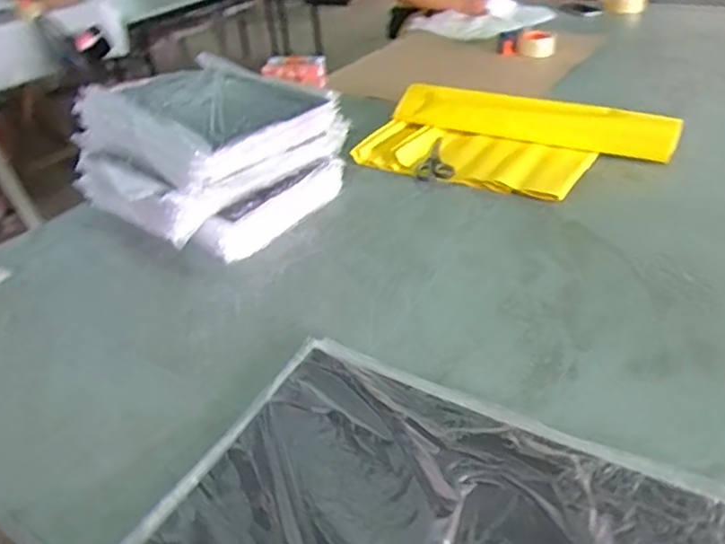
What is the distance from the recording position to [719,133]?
121.6 cm

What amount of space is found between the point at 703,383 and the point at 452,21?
1818 millimetres

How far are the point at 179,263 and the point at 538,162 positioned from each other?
0.724 m

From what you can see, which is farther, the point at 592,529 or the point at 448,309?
the point at 448,309

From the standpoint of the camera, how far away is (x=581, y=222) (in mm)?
994

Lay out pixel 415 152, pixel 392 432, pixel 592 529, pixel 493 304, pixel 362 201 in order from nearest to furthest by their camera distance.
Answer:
pixel 592 529 → pixel 392 432 → pixel 493 304 → pixel 362 201 → pixel 415 152

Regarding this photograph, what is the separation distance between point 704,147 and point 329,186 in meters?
0.761

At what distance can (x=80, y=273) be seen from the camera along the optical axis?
94.4cm

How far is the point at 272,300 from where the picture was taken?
0.868m

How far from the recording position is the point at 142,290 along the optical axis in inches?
37.02

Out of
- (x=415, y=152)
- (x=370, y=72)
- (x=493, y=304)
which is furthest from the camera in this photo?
(x=370, y=72)

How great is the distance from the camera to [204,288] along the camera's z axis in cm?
91.3

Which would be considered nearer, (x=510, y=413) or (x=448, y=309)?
(x=510, y=413)

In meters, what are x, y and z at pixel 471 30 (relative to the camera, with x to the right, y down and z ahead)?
(0.416, -0.925, 2.231)

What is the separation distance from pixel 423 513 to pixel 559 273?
0.458 meters

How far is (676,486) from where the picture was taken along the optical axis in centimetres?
57.9

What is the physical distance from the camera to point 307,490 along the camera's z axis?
0.595 metres

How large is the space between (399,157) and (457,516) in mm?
802

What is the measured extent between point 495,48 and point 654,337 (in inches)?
48.62

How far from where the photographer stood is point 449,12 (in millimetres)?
2146

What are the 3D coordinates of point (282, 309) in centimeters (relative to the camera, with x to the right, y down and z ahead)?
(-11.7, 5.4, 84.6)

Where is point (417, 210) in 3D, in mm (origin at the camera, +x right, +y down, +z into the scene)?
(99, -111, 1049)

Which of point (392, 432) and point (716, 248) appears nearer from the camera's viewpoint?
point (392, 432)
